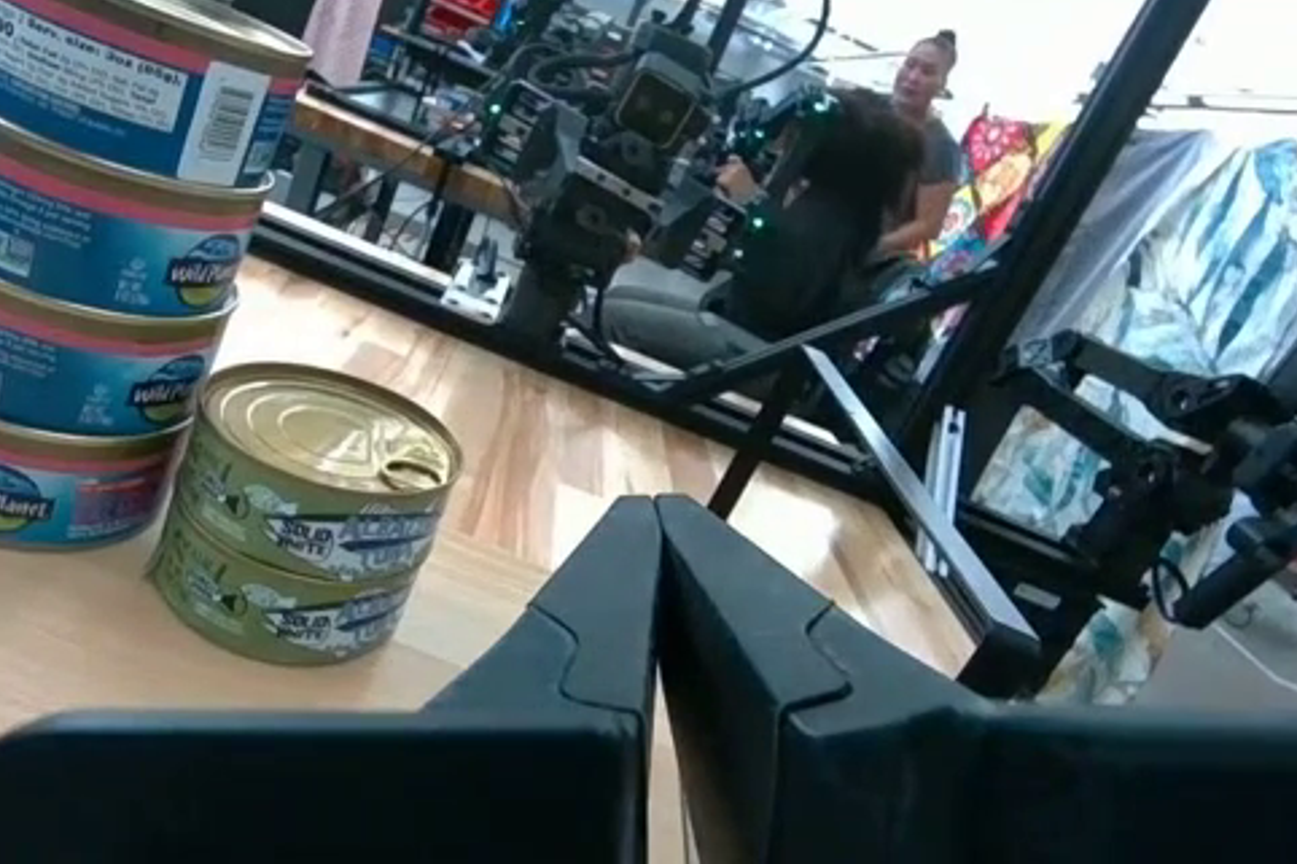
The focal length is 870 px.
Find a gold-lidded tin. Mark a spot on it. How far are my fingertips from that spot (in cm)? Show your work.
Where the fingertips would meet: at (662, 539), depth ≈ 11.0 cm
Gold-lidded tin: at (291, 620), depth ≈ 26.6 cm
Forward = object depth - fingertip depth = 26.6 - 11.0 = 15.6 cm
Right of the fingertips ≈ -9.9 cm
Down from the fingertips ≈ 5.2 cm
Distance = √(forward² + right² + down²) = √(15.6² + (-9.9)² + 5.2²) = 19.2 cm
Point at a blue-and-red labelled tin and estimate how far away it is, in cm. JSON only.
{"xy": [135, 71], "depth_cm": 21.7}
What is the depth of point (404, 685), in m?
0.28
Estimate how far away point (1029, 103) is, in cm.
463.3
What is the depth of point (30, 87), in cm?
22.0
